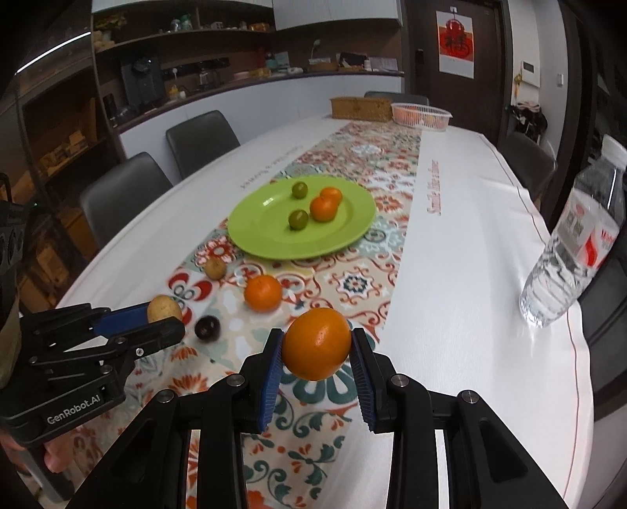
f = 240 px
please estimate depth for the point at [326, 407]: approx. 17 centimetres
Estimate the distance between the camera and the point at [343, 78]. approx. 146 centimetres
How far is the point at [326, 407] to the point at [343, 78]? approx. 208 centimetres
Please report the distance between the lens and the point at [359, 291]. approx. 26 centimetres
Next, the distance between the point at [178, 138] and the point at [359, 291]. approx. 112 centimetres
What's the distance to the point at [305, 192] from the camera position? approx. 39 centimetres
